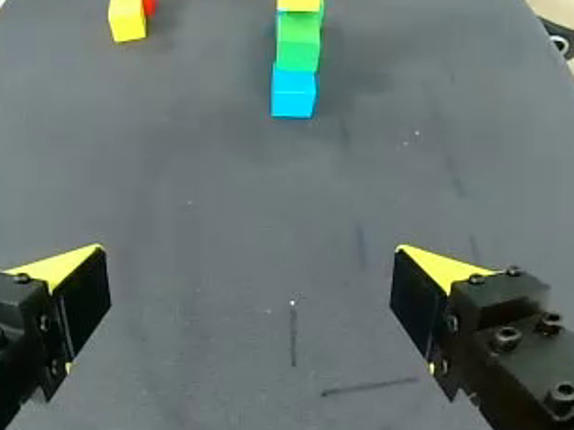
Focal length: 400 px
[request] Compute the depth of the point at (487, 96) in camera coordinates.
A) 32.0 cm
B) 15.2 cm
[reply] A
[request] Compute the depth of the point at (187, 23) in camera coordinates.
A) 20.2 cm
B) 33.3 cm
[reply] B
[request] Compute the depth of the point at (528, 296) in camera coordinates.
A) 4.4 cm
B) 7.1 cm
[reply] B
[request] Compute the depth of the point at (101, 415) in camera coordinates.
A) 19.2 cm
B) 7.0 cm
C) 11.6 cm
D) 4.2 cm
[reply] A
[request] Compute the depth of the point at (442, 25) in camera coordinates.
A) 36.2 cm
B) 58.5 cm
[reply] A
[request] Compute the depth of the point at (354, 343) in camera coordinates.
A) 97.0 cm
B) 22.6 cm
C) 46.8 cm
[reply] B
